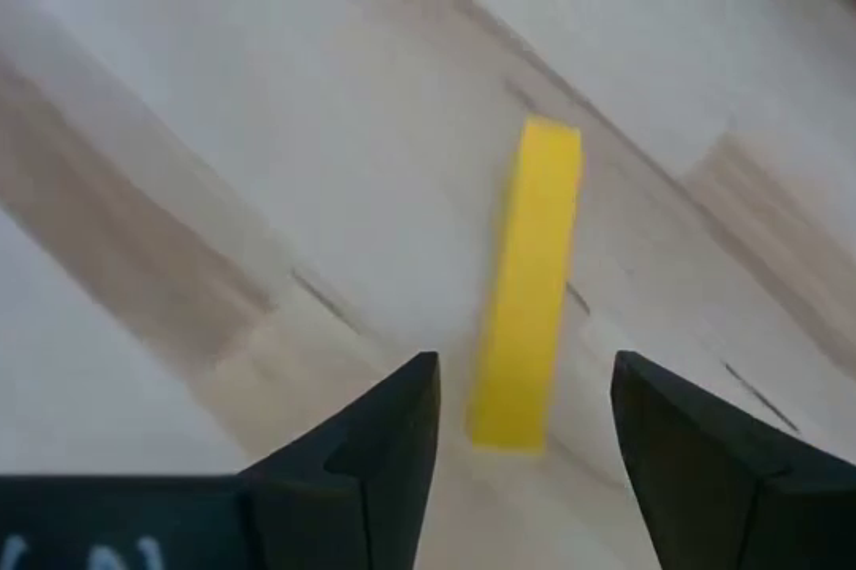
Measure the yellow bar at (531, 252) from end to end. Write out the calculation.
Real size ≈ 7.4 cm
Opposite edges: (502, 451), (551, 118)
Size in the image = sqrt((551 - 502)^2 + (451 - 118)^2) = 337 px
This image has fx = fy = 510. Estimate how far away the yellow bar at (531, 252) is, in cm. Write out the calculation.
Depth = focal length * real size / size in the image = 510 * 7.4 / 337 = 11.2 cm
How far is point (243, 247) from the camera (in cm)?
13.2
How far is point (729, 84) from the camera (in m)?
0.15
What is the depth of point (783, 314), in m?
0.14
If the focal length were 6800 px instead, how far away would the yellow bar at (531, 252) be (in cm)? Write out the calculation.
Depth = focal length * real size / size in the image = 6800 * 7.4 / 337 = 149.3 cm
